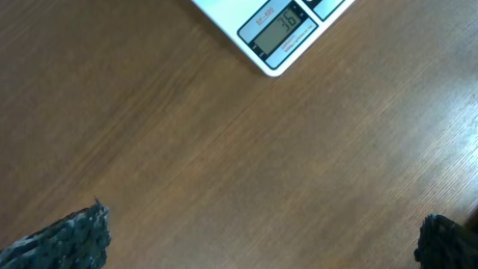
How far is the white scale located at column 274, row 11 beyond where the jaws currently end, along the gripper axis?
around 11.3 inches
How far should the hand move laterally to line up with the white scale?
0.2 inches to the right
